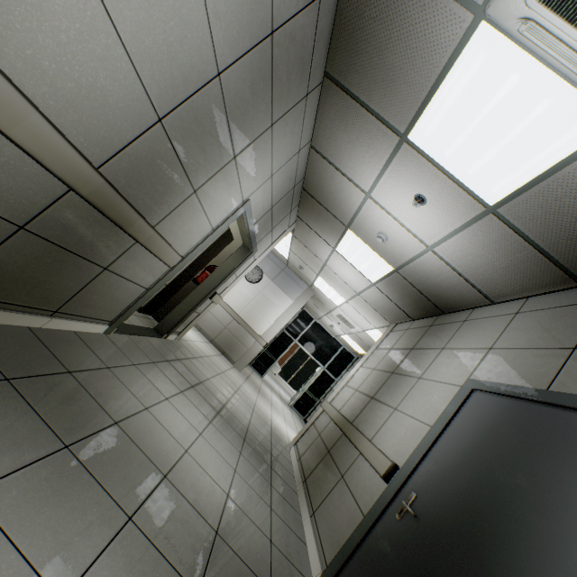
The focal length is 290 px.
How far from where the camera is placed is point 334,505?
2.99 m

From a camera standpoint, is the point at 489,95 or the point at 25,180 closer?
the point at 25,180

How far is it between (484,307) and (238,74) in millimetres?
3630

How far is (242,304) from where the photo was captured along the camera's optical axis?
8.85 metres

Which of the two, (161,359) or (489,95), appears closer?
(489,95)

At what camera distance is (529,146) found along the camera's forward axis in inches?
77.6

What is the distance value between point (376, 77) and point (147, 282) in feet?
9.40

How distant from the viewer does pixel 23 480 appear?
122cm

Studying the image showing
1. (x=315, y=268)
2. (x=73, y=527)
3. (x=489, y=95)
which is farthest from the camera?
(x=315, y=268)

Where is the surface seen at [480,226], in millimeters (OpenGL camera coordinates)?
(1827, 589, -2752)

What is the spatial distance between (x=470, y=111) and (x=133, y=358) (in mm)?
3792

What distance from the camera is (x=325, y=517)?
293 cm

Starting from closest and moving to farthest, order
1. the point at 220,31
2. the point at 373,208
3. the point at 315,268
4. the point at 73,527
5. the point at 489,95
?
the point at 73,527 < the point at 220,31 < the point at 489,95 < the point at 373,208 < the point at 315,268

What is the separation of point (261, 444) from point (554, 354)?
12.1ft

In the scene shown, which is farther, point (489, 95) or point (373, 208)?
point (373, 208)

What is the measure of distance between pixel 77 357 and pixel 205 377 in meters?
2.77

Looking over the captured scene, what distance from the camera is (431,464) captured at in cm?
230

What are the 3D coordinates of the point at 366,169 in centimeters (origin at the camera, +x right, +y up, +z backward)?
(89, 136, -329)

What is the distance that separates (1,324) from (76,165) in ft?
4.10

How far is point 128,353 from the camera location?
3.15 meters

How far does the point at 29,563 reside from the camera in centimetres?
101

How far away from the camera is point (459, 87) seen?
202cm

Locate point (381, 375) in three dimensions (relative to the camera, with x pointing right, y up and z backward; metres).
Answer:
(1.49, -1.39, -4.62)
